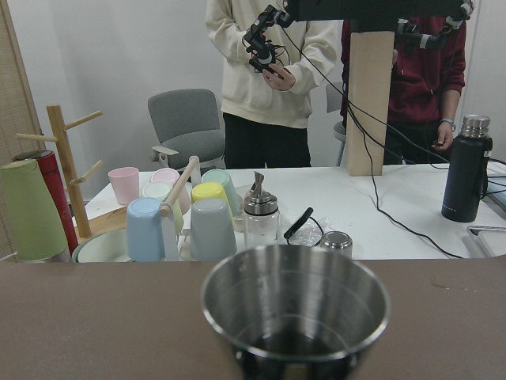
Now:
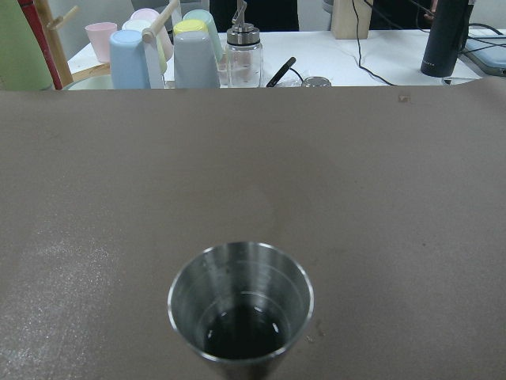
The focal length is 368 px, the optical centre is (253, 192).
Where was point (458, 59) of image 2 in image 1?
[481, 201]
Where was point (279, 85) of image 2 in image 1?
[297, 234]
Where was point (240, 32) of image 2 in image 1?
[258, 202]
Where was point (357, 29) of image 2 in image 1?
[371, 168]
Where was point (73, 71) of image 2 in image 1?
[91, 217]
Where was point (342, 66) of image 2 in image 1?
[360, 210]
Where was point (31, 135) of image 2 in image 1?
[30, 331]
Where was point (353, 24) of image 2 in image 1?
[367, 164]
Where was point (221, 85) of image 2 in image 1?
[238, 247]
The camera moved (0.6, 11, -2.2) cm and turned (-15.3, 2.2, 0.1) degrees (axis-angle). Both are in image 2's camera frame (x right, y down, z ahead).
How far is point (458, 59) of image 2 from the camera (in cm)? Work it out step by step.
Match in image 1: (481, 201)
Lens distortion: small
Corrected for the turn = (481, 201) rotated by (15.3, -2.2, -0.1) degrees = (468, 101)
Disparity in y = 101 − 59 = 42 px
Pixels from centre = 101 − 192 = -91 px
Depth = (focal length × move down − pixels from centre × move ahead) ÷ disparity = (368 × 11 − (-91) × (-2.2)) ÷ 42 = (4048 − 200.2) ÷ 42 = 3847.8 ÷ 42 = 91.6 cm
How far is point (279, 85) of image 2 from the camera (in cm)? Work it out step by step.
Match in image 1: (297, 234)
Lens distortion: small
Corrected for the turn = (297, 234) rotated by (15.3, -2.2, -0.1) degrees = (283, 135)
Disparity in y = 135 − 85 = 50 px
Pixels from centre = 135 − 192 = -57 px
Depth = (focal length × move down − pixels from centre × move ahead) ÷ disparity = (368 × 11 − (-57) × (-2.2)) ÷ 50 = (4048 − 125.4) ÷ 50 = 3922.6 ÷ 50 = 78.5 cm
